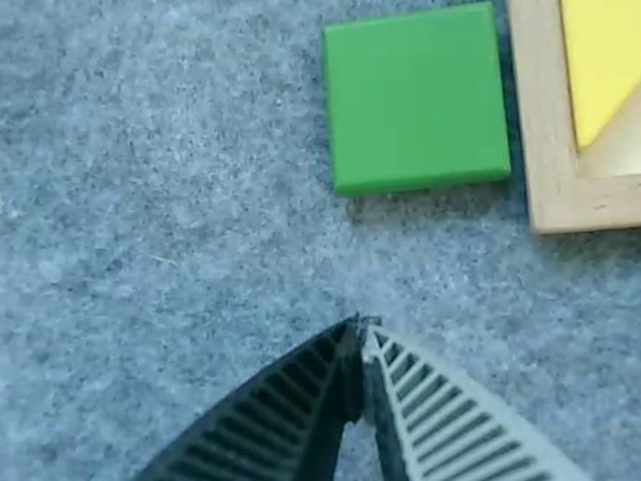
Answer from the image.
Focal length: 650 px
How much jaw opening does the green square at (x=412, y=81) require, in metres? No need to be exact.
about 0.03 metres
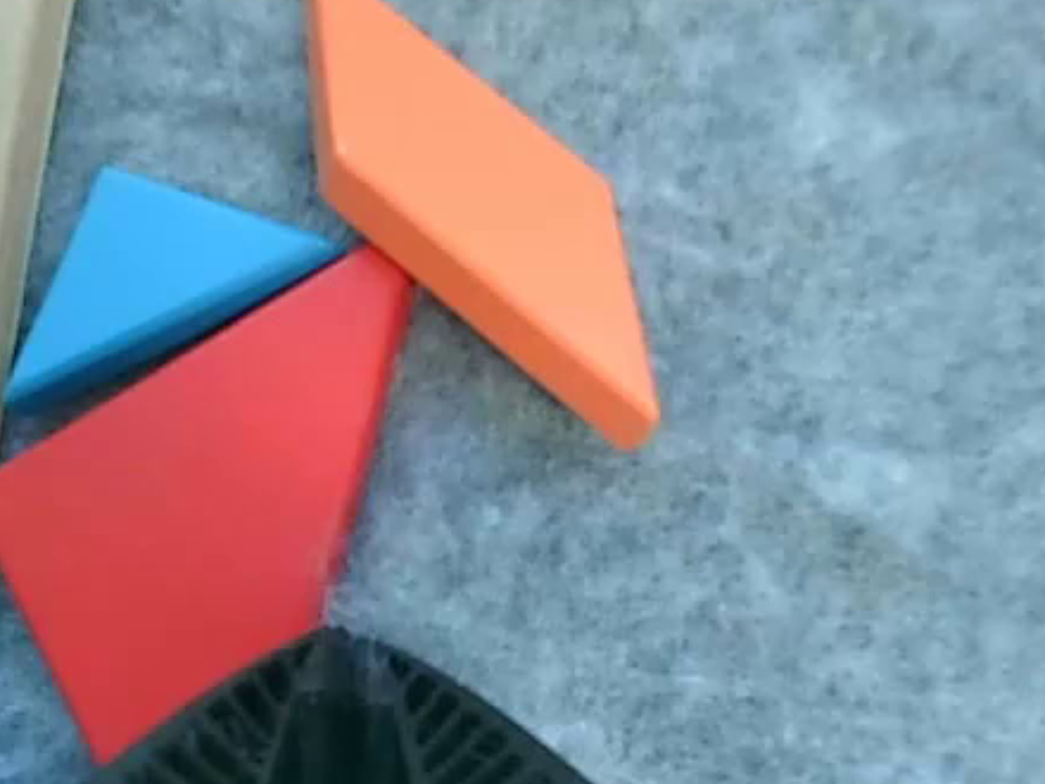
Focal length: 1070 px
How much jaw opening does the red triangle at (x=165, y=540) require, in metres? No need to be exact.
about 0.05 metres
